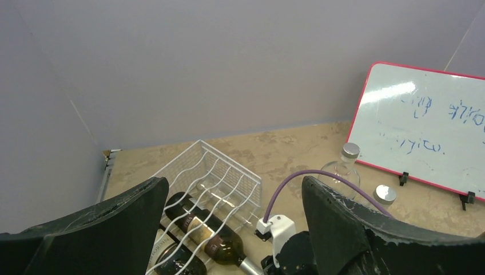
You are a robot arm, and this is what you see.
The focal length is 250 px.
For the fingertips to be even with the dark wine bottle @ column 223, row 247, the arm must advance 10 cm.
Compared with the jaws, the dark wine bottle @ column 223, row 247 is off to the left.
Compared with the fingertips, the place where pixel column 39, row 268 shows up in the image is lower.
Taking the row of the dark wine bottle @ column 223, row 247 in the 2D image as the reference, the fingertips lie above it.
